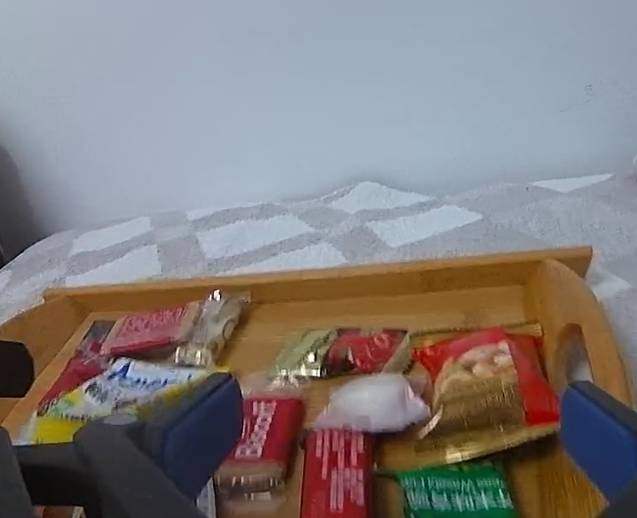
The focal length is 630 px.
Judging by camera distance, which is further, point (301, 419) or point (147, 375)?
point (147, 375)

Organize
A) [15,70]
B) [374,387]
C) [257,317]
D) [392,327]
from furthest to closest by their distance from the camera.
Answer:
[15,70] → [257,317] → [392,327] → [374,387]

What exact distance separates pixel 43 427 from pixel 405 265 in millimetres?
221

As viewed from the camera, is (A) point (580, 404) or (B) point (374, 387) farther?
(B) point (374, 387)

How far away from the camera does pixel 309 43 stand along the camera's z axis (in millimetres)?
585

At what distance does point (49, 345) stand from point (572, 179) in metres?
0.46

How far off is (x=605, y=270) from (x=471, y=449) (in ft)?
0.67

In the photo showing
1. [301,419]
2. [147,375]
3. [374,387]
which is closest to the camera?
[374,387]

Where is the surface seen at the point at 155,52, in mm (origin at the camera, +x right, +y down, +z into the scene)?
(-174, -212, 626)

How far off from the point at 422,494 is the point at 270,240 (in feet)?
1.15

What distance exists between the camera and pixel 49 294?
44.2 centimetres

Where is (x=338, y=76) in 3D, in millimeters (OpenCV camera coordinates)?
(18, -175, 595)

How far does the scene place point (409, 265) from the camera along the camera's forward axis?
0.37 metres

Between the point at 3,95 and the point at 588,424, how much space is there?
767 mm

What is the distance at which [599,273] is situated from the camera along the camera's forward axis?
36.9 cm

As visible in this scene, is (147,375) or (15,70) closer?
(147,375)

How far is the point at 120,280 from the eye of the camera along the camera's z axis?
51.1cm

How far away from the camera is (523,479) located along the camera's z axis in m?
0.23

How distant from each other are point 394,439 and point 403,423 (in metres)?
0.01

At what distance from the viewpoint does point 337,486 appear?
9.06 inches

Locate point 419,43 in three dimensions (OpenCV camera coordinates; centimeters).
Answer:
(9.1, -19.9, 56.0)

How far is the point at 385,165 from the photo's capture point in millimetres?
628

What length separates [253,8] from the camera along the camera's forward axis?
581mm
